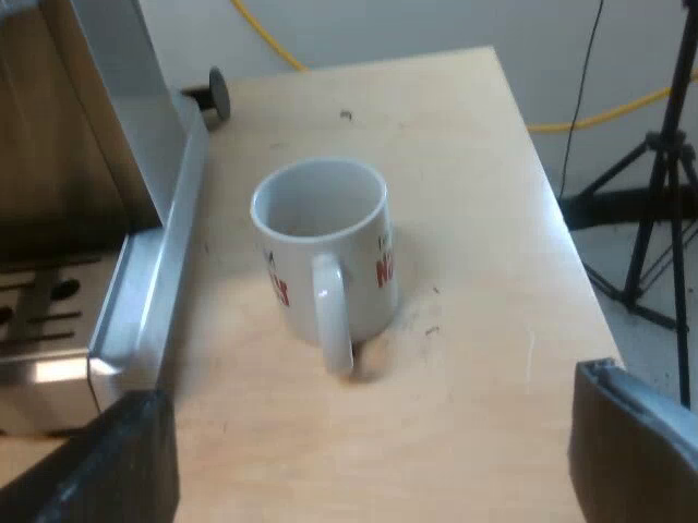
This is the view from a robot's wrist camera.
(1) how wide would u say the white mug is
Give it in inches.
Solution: 3.0 inches
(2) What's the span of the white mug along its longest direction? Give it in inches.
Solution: 4.7 inches
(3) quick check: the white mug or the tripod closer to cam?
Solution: The white mug
